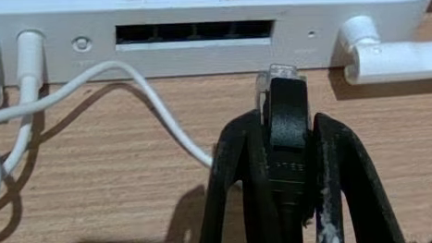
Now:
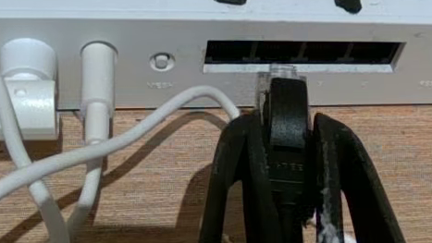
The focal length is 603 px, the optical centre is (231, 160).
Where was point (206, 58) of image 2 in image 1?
[117, 40]
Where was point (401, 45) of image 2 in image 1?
[273, 22]
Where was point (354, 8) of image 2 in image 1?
out of view
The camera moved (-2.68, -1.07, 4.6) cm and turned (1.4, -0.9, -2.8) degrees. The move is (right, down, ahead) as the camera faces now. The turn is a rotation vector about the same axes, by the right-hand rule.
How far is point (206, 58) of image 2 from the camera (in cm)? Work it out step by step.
Same point in image 1: (117, 40)
Lens distortion: small
Corrected for the turn = (117, 40) rotated by (-1.4, 0.9, 2.8) degrees = (133, 50)
Parallax in x = 133 - 206 = -73 px
Pixels from centre = 133 - 231 = -98 px
Depth = (focal length * move right - pixels from centre * move ahead) / parallax = (603 * (-2.68) - (-98) * 4.6) / (-73) = (-1616.04 - (-450.8)) / (-73) = -1165.24 / (-73) = 16.0 cm
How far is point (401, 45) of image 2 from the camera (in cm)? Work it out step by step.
Same point in image 1: (273, 22)
Lens distortion: small
Corrected for the turn = (273, 22) rotated by (-1.4, 0.9, 2.8) degrees = (289, 40)
Parallax in x = 289 - 401 = -112 px
Pixels from centre = 289 - 231 = 58 px
Depth = (focal length * move right - pixels from centre * move ahead) / parallax = (603 * (-2.68) - 58 * 4.6) / (-112) = (-1616.04 - 266.8) / (-112) = -1882.84 / (-112) = 16.8 cm
